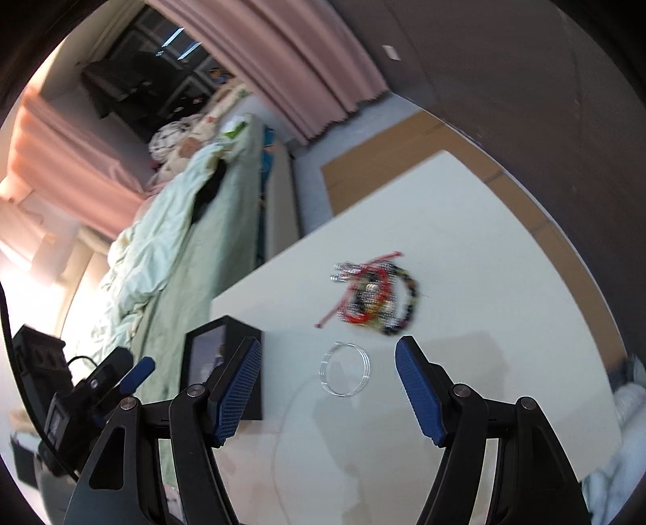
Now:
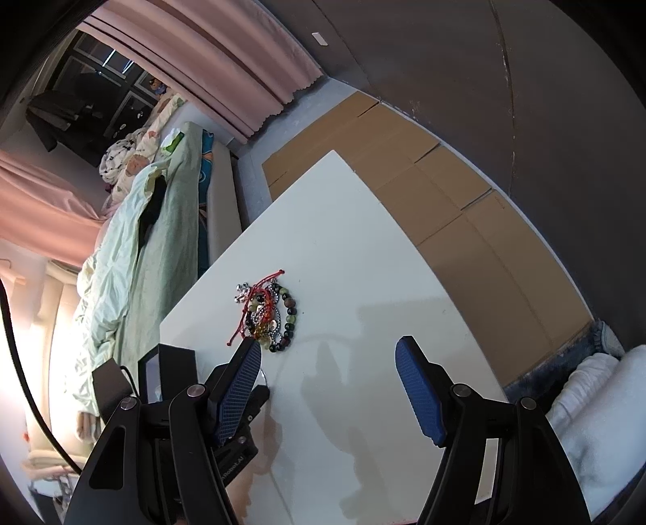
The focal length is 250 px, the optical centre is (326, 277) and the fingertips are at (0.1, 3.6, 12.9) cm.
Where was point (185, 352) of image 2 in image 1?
[251, 330]
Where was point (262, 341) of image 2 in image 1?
[372, 322]
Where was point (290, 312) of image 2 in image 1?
[412, 294]
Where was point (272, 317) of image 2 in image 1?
[387, 297]
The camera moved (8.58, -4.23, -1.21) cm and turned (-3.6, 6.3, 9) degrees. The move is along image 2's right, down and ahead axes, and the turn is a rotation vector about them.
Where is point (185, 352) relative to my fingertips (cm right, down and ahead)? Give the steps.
Same point in image 1: (251, 330)
Lens distortion: too large to triangulate
Depth by eye: about 29.7 cm
Right of the camera: about -19.8 cm
Down from the camera: about 10.5 cm
Offset = (right, down, depth) - fingertips = (-19.8, 10.5, 29.7) - (0.1, 3.6, 12.9) = (-19.9, 6.9, 16.8) cm
Between the fingers? no
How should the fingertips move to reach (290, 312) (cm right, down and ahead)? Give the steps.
Same point in image 1: (412, 294)
Lens distortion: small
Without the rotation = (412, 294) rotated by (3.6, -6.3, -9) degrees = (383, 267)
Disparity in x = 383 - 290 = 93 px
Pixels from centre = 383 - 326 = 57 px
Depth = (focal length * move right - pixels from centre * move ahead) / disparity = (250 * 8.58 - 57 * (-1.21)) / 93 = (2145 - (-68.97)) / 93 = 2213.97 / 93 = 23.8 cm
Right of the camera = (x - centre x) * depth / focal length = (290 - 326) * 23.8 / 250 = -3.4 cm
Down from the camera = (y - centre y) * depth / focal length = (312 - 277) * 23.8 / 250 = 3.3 cm
Offset = (right, down, depth) - fingertips = (-3.4, 3.3, 23.8) - (0.1, 3.6, 12.9) = (-3.5, -0.3, 10.9) cm
Between the fingers? no
